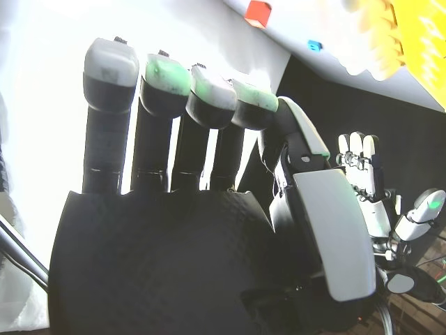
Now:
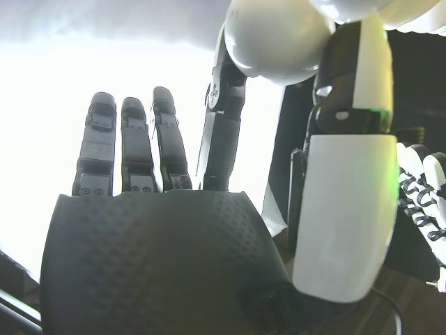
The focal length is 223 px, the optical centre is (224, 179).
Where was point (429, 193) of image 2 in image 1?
[363, 163]
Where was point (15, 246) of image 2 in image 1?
[18, 145]
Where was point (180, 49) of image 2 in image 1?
[210, 51]
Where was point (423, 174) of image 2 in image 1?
[362, 152]
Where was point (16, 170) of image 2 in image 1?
[58, 78]
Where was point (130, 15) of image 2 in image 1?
[189, 12]
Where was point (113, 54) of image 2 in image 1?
[168, 31]
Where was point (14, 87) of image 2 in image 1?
[93, 16]
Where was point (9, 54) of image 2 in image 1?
out of view
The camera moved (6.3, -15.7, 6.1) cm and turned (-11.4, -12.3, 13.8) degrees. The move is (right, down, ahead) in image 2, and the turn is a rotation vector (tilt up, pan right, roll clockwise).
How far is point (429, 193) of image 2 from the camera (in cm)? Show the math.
In image 1: (363, 163)
Lens distortion: too large to triangulate
Depth ~ 20.9 cm
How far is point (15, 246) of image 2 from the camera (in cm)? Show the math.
In image 1: (18, 145)
Lens distortion: too large to triangulate
Depth ~ 32.2 cm
